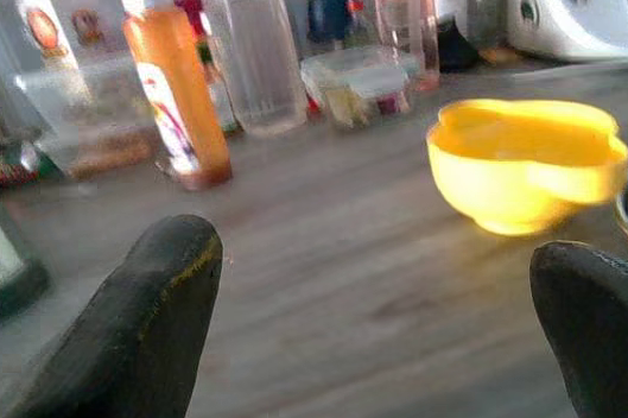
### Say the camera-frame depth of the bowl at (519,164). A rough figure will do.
248 mm.

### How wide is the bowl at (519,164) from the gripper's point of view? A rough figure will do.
108 mm.

